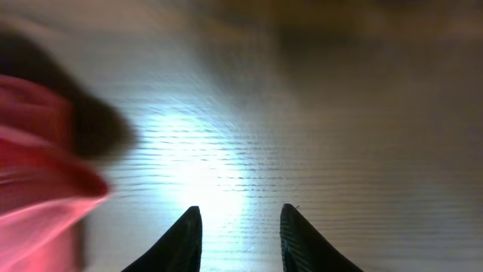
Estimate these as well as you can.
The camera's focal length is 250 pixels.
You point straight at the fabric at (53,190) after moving 8 centimetres to the left and 0 centimetres up.
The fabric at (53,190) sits 11 centimetres from the camera.
